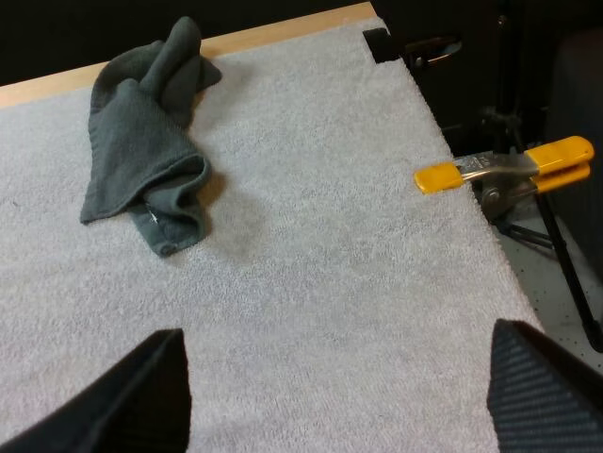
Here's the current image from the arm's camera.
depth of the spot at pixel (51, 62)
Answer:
82.0 centimeters.
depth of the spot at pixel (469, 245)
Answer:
40.4 centimeters.
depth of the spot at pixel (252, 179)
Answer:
49.0 centimeters.
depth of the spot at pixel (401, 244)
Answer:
41.6 centimeters.
